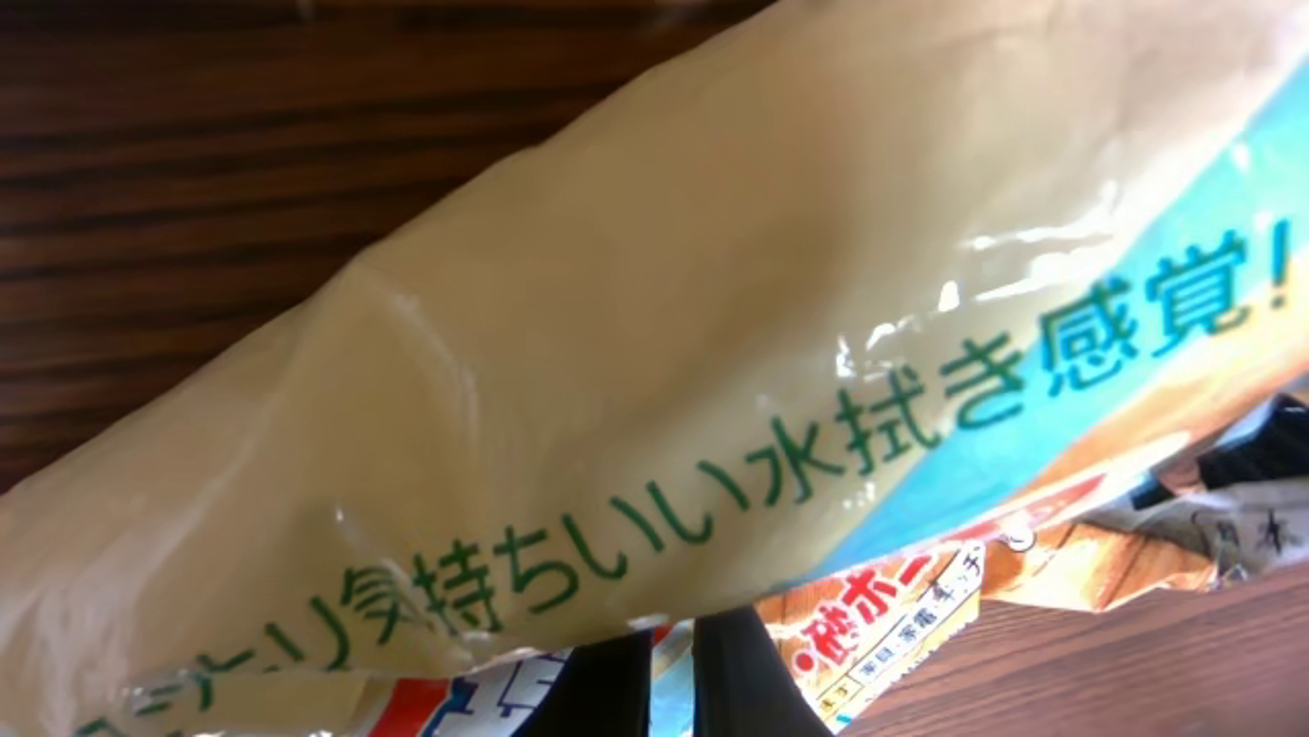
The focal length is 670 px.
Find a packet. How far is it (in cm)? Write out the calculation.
Location: (784, 330)
Opposite edges: (579, 120), (723, 607)
Span in pixels = √((723 - 579)² + (607 - 120)²) = 508 px
True span ≈ 5.4 cm
Depth = focal length · true span / span in pixels = 670 · 5.4 / 508 = 7.1 cm
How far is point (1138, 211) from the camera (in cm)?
6.8
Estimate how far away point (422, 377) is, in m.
0.068
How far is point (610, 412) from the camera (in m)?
0.067
